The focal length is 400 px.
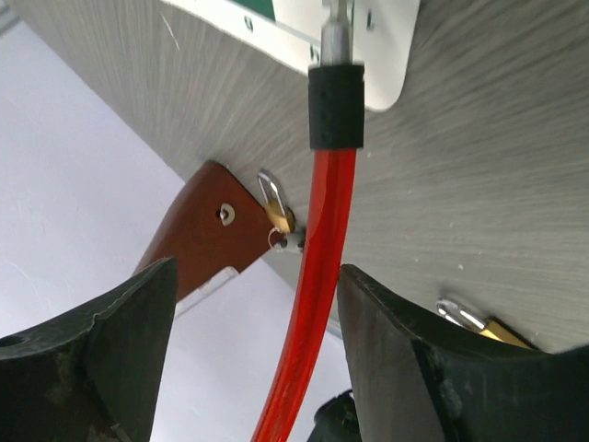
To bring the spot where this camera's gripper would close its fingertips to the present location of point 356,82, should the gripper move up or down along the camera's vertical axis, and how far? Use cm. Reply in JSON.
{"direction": "up", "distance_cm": 5.3}

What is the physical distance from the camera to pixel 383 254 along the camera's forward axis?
0.907 ft

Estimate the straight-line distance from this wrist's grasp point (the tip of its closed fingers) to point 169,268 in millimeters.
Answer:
31

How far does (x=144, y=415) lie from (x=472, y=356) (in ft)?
0.285

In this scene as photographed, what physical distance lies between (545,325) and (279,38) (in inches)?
7.19

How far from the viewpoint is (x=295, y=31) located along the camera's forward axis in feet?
0.511

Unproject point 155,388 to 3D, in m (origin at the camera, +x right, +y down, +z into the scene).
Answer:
(-0.042, 0.051, 0.117)

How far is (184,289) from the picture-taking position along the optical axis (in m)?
0.392

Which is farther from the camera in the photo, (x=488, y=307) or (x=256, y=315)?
(x=256, y=315)

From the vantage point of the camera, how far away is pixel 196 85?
0.277m

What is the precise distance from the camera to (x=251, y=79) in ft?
0.702

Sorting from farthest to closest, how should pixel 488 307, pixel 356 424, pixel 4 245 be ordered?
pixel 4 245 → pixel 356 424 → pixel 488 307

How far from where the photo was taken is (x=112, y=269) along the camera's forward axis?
679 millimetres

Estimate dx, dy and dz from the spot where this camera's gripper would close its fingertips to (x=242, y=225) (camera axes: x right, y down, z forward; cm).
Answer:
(-3.9, -1.3, 25.6)

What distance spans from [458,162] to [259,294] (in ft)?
2.149

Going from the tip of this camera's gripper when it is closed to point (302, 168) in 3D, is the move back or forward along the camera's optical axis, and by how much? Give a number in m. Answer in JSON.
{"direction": "forward", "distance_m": 0.111}

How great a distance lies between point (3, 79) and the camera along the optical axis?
24.56 inches

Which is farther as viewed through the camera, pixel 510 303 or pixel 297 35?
pixel 510 303

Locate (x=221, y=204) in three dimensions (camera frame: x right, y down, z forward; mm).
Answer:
(-74, -16, 395)

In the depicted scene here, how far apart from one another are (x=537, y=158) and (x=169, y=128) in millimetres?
387

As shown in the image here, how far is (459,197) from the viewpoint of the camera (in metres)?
0.169

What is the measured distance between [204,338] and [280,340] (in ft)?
0.492

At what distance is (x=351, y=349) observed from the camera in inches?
4.86

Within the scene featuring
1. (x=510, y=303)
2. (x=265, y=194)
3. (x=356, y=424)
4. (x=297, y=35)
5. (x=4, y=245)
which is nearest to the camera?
(x=297, y=35)

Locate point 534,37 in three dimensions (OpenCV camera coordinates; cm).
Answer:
(5.7, -4.4, 9.9)

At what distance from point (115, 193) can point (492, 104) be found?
67.7 cm

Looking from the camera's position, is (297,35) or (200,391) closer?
(297,35)
